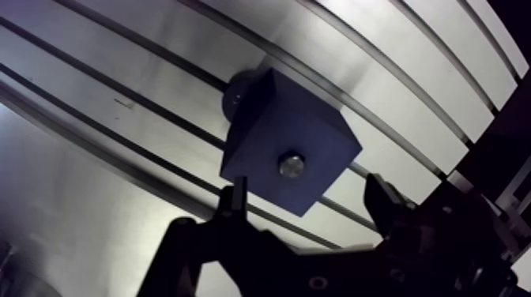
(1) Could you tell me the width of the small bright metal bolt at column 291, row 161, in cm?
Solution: 1.7 centimetres
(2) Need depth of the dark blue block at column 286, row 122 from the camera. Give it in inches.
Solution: 7.8 inches
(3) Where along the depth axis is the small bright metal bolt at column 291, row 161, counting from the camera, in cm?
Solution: 20.8 centimetres
